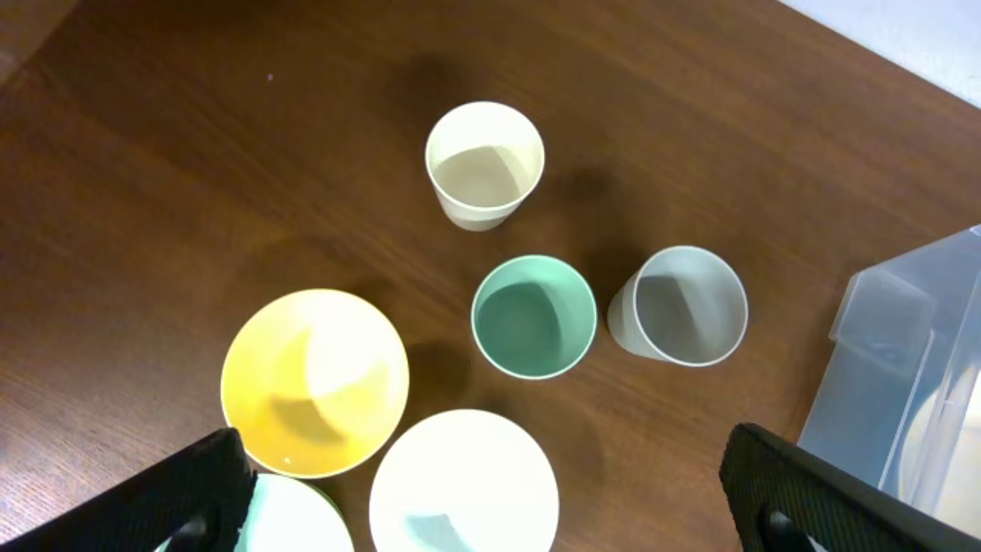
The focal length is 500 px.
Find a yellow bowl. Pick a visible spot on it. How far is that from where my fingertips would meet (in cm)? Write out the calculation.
Where the fingertips would meet: pixel (486, 453), depth ≈ 9.5 cm
Yellow bowl: pixel (314, 373), depth ≈ 36.7 cm
Forward = object depth - fingertip depth = 36.7 - 9.5 = 27.2 cm
Right of the fingertips ≈ -12.9 cm
Down from the fingertips ≈ 3.7 cm
Total distance = √(forward² + right² + down²) = √(27.2² + (-12.9)² + 3.7²) = 30.3 cm
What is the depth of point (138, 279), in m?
0.372
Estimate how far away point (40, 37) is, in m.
0.403
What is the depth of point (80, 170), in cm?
38.5
